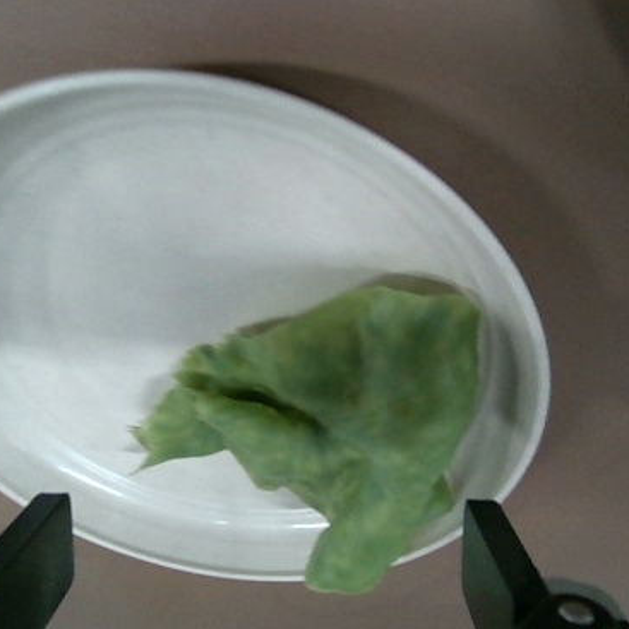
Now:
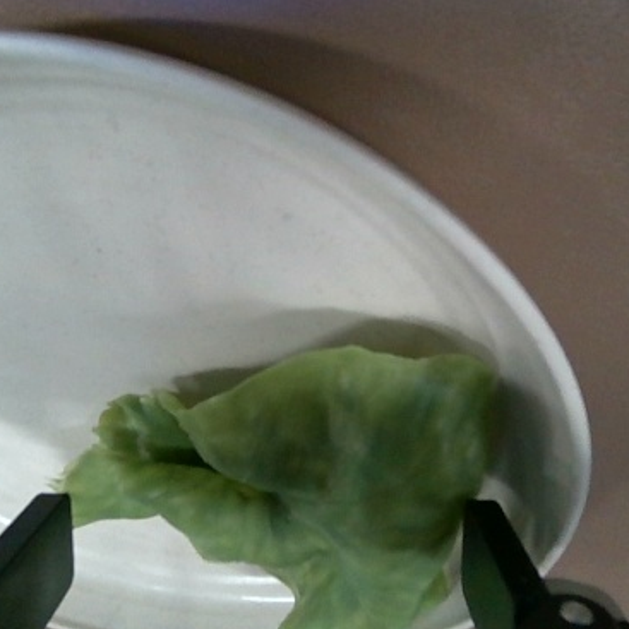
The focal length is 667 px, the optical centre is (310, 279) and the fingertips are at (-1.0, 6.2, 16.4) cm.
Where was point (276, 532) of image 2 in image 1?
[318, 447]
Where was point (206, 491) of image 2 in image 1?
[264, 416]
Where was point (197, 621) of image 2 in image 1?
[248, 549]
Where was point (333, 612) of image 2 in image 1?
[363, 507]
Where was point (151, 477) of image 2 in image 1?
[222, 405]
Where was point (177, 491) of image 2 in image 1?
[242, 415]
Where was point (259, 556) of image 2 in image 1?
[305, 467]
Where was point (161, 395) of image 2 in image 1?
[230, 340]
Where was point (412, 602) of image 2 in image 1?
[425, 492]
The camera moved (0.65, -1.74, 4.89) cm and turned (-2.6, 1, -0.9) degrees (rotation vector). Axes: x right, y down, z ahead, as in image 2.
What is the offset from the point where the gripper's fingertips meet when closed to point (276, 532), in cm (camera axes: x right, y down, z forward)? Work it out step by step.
In image 1: (318, 447)
Lens distortion: small
Without the rotation = (318, 447) rotated by (2.6, -1, 0.9) degrees = (304, 415)
Shift in y = 415 - 532 = -117 px
Pixels from centre = 415 - 279 = 136 px
Depth = (focal length × move down - pixels from centre × move ahead) / shift = (667 × (-1.74) - 136 × 4.89) / (-117) = (-1160.58 - 665.04) / (-117) = -1825.62 / (-117) = 15.6 cm
Right of the camera = (x - centre x) × depth / focal length = (276 - 310) × 15.6 / 667 = -0.8 cm
Down from the camera = (y - centre y) × depth / focal length = (532 - 279) × 15.6 / 667 = 5.9 cm
From the fingertips = (right, down, depth) - fingertips = (-0.8, 5.9, 15.6) - (-1.0, 6.2, 16.4) = (0.2, -0.3, -0.8) cm
Is that point where the fingertips would close? yes
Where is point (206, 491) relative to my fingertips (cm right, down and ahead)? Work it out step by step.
In image 1: (264, 416)
Lens distortion: small
Without the rotation = (264, 416) rotated by (2.6, -1, 0.9) degrees = (251, 384)
Shift in y = 384 - 491 = -107 px
Pixels from centre = 384 - 279 = 105 px
Depth = (focal length × move down - pixels from centre × move ahead) / shift = (667 × (-1.74) - 105 × 4.89) / (-107) = (-1160.58 - 513.45) / (-107) = -1674.03 / (-107) = 15.6 cm
Right of the camera = (x - centre x) × depth / focal length = (206 - 310) × 15.6 / 667 = -2.4 cm
Down from the camera = (y - centre y) × depth / focal length = (491 - 279) × 15.6 / 667 = 5.0 cm
From the fingertips = (right, down, depth) - fingertips = (-2.4, 5.0, 15.6) - (-1.0, 6.2, 16.4) = (-1.4, -1.2, -0.8) cm
Is that point where the fingertips would close? maybe
